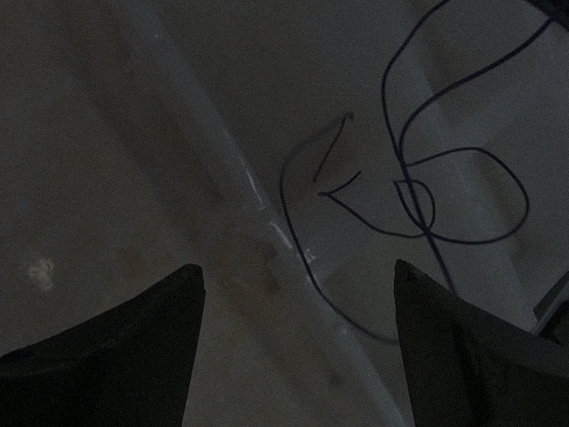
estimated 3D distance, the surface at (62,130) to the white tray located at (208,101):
0.099 m
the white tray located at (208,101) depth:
0.205 m
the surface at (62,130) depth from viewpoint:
0.249 m
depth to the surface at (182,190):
0.278 m
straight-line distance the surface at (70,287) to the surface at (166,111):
0.116 m
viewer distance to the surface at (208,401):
0.289 m
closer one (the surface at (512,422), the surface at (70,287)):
The surface at (512,422)
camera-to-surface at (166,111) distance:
0.272 m
